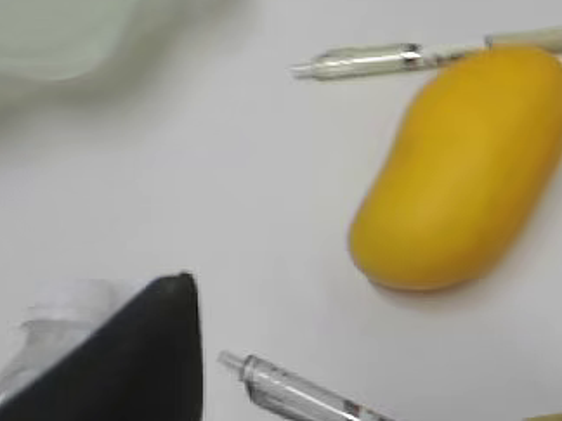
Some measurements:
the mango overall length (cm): 11.1
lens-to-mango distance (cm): 32.3
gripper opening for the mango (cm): 6.4
